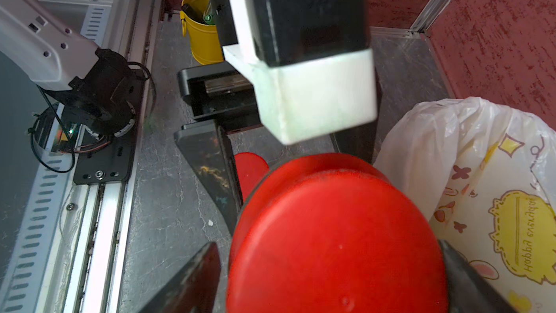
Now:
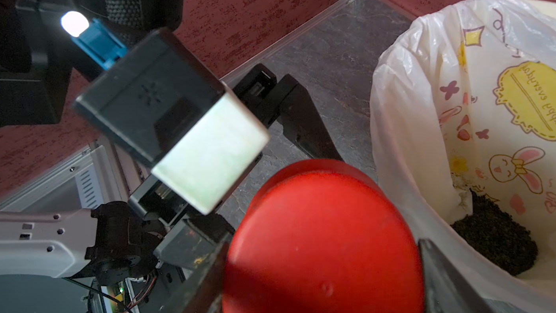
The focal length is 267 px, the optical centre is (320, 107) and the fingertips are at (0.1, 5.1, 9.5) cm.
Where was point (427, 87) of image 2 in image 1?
[452, 159]
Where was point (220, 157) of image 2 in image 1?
[329, 103]
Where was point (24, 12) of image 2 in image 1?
out of view
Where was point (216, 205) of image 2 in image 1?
[293, 139]
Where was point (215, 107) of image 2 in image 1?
[354, 54]
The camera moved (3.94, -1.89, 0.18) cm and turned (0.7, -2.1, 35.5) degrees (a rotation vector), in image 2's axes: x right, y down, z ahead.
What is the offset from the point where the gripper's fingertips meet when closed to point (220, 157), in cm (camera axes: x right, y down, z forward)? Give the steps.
Match in image 1: (329, 103)
Lens distortion: small
Without the rotation = (329, 103) rotated by (-0.7, 2.1, -35.5) degrees = (335, 99)
Parallax in x = 335 − 220 = 115 px
Pixels from centre = 335 − 320 = 15 px
Depth = (focal length × move right − pixels from centre × move ahead) ÷ parallax = (267 × 3.94 − 15 × 0.18) ÷ 115 = (1051.98 − 2.7) ÷ 115 = 1049.28 ÷ 115 = 9.1 cm
Right of the camera = (x − centre x) × depth ÷ focal length = (220 − 320) × 9.1 ÷ 267 = -3.4 cm
Down from the camera = (y − centre y) × depth ÷ focal length = (157 − 107) × 9.1 ÷ 267 = 1.7 cm
From the fingertips = (right, down, depth) − fingertips = (-3.4, 1.7, 9.1) − (0.1, 5.1, 9.5) = (-3.5, -3.4, -0.4) cm
Between the fingers? no
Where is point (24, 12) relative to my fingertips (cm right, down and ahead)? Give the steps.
Match in image 1: out of view, so can't triangulate
Estimated depth ≈ 13.7 cm
Right of the camera ≈ -15.3 cm
Down from the camera ≈ -4.6 cm
From the fingertips = (right, down, depth) − fingertips = (-15.3, -4.6, 13.7) − (0.1, 5.1, 9.5) = (-15.4, -9.7, 4.2) cm
Between the fingers? no
